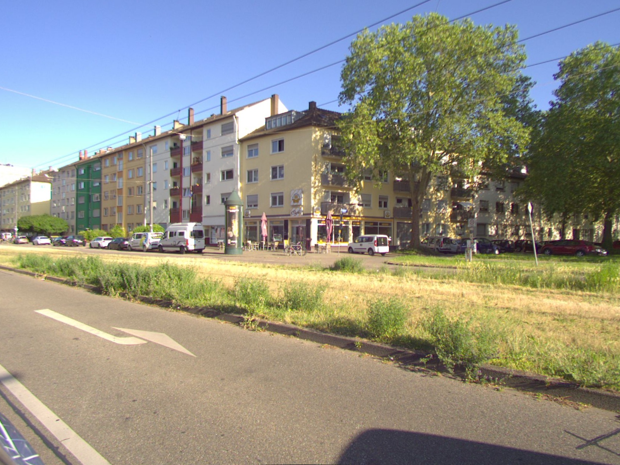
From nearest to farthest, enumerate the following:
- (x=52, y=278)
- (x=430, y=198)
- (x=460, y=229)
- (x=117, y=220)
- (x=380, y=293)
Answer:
(x=380, y=293)
(x=52, y=278)
(x=430, y=198)
(x=460, y=229)
(x=117, y=220)

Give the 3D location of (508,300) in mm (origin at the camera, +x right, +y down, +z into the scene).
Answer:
(4162, 1380, 8140)

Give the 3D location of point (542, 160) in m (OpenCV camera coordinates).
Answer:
(19.99, -5.99, 33.40)

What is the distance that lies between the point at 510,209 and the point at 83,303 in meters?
58.7

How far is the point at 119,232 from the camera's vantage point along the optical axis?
59613mm

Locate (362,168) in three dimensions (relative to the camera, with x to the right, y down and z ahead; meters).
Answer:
(4.83, -5.73, 35.83)

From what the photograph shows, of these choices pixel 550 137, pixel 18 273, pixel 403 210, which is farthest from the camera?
pixel 403 210

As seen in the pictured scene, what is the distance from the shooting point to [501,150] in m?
31.1

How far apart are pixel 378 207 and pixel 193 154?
26.0 metres

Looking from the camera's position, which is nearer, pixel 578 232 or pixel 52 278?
pixel 52 278

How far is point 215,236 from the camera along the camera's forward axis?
156 feet

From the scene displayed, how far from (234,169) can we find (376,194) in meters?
16.8

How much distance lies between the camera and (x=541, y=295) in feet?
29.5

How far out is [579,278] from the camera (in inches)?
414

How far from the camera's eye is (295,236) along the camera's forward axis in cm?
4018

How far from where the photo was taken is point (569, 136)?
3240cm

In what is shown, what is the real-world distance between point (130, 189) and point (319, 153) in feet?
124

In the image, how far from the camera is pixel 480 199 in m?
52.4

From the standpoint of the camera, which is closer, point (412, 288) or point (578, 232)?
point (412, 288)

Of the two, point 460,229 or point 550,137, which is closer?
point 550,137

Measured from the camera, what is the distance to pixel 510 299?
8.26 m

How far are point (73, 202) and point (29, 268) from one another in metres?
74.8

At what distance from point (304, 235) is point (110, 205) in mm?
44394
